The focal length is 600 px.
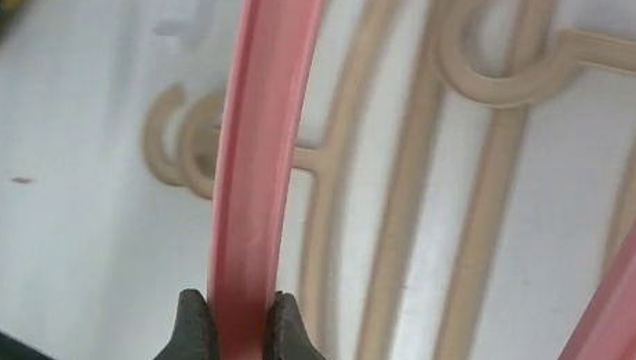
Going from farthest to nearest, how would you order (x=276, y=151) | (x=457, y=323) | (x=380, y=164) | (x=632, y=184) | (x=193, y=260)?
(x=193, y=260)
(x=380, y=164)
(x=457, y=323)
(x=632, y=184)
(x=276, y=151)

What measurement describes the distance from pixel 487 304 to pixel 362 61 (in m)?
0.166

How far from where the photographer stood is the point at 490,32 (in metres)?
0.358

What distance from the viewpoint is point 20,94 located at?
55.1 cm

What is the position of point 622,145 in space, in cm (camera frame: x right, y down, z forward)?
(15.3, -1.6, 32.3)

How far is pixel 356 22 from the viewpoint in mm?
398

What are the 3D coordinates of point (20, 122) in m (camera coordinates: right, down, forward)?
(-0.285, -0.056, 0.549)

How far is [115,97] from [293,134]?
417 mm

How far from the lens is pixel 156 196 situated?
1.517 ft

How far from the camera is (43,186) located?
1.728 feet

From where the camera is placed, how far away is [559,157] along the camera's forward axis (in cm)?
33.5

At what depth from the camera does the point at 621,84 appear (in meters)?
0.326

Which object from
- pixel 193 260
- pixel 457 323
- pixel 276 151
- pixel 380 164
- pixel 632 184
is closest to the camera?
pixel 276 151

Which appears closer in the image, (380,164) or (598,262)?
(598,262)

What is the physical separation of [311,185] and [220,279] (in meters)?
0.280

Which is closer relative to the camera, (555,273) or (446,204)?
(555,273)

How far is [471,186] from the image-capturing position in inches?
13.94

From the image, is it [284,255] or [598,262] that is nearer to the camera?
[598,262]

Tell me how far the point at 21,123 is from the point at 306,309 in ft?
1.139

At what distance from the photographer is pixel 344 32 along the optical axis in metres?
0.402

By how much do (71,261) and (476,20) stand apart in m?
0.374

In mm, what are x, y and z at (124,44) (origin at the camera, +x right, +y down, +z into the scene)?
(-161, -112, 493)

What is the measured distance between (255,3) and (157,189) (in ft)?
1.226
